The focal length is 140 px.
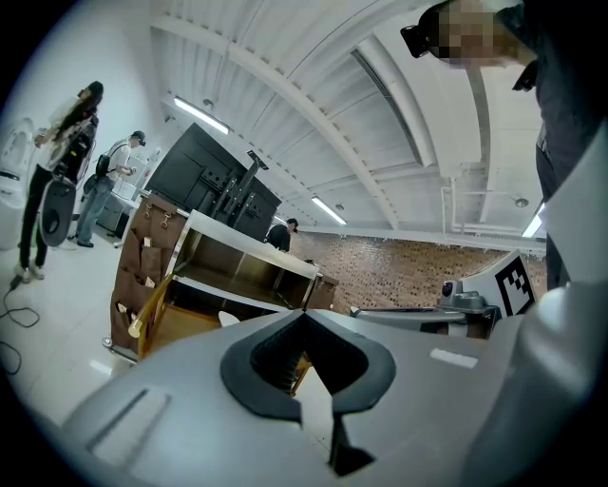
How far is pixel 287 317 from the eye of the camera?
0.312ft

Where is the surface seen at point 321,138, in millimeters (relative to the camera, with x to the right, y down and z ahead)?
(279, -1677, 2010)

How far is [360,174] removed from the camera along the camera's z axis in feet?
7.101

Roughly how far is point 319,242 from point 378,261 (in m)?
2.242

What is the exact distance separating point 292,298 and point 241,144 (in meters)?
3.326

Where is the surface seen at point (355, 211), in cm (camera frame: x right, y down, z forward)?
(142.9, -85.5, 380.8)

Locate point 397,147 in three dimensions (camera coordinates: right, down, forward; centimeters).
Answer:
(130.6, -132.5, 158.8)

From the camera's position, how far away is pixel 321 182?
127.00 inches

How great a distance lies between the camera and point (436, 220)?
2485 mm

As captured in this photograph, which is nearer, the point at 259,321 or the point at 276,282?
the point at 259,321

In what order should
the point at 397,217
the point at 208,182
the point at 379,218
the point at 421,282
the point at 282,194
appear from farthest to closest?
1. the point at 282,194
2. the point at 379,218
3. the point at 397,217
4. the point at 421,282
5. the point at 208,182

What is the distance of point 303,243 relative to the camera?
555.4 centimetres

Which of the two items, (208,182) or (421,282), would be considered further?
(421,282)

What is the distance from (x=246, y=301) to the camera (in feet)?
2.337

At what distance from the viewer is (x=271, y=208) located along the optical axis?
1582mm

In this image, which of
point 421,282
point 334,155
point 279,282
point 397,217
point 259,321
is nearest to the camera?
point 259,321

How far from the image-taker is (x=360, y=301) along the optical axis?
10.699 ft

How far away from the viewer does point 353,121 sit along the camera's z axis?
4.957ft

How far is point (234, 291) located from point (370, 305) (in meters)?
3.282

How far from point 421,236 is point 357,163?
2.431m

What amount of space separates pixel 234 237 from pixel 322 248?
4402mm

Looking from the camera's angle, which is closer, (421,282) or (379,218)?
(421,282)

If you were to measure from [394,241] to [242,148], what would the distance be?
14.201 feet
